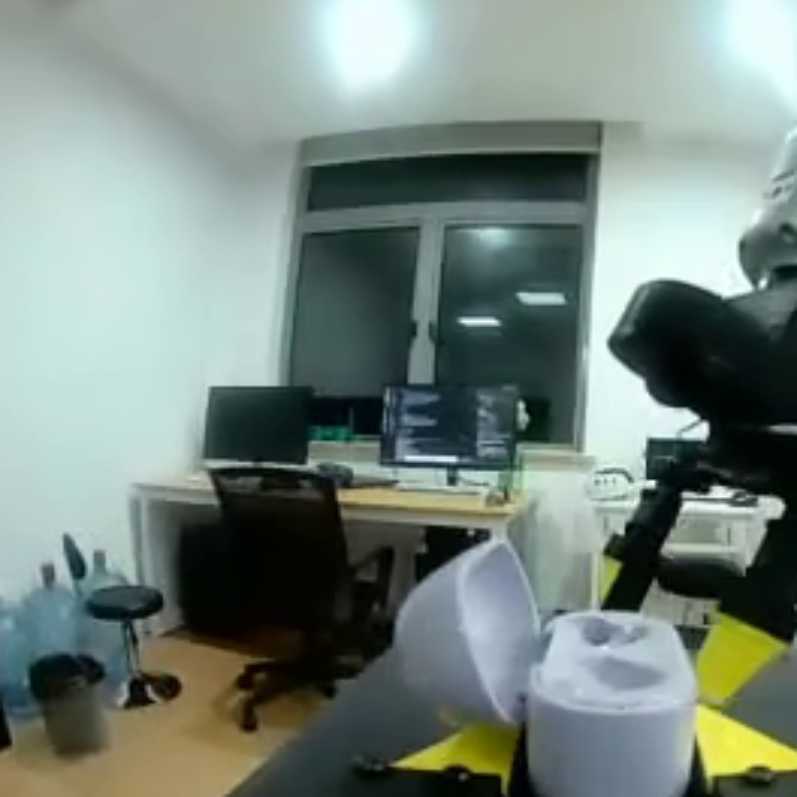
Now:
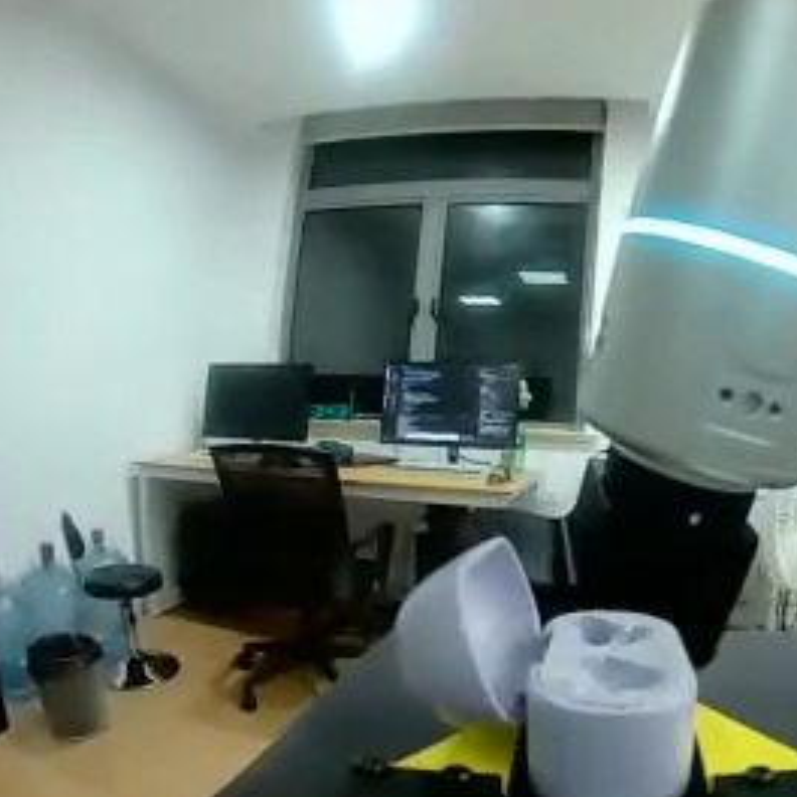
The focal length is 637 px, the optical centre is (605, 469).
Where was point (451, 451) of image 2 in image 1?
[449, 473]
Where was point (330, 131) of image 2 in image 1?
[327, 154]
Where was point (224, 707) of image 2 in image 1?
[226, 728]
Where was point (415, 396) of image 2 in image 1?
[413, 419]
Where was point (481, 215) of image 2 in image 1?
[478, 237]
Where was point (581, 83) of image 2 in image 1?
[576, 104]
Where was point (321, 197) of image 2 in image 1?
[319, 220]
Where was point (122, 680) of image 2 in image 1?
[123, 700]
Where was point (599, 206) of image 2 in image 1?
[595, 228]
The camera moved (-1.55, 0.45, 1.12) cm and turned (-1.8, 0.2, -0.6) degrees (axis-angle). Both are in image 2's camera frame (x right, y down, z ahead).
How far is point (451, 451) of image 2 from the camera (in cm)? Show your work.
Match in image 1: (449, 473)
Lens distortion: small
Corrected for the turn = (449, 473) rotated by (1.8, -0.2, 0.6) degrees = (447, 451)
Parallax in x = 447 - 451 = -4 px, too small to triangulate
Depth ≈ 253.5 cm
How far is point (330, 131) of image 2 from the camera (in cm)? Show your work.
Match in image 1: (327, 154)
Lens distortion: too large to triangulate
Depth ≈ 285.8 cm
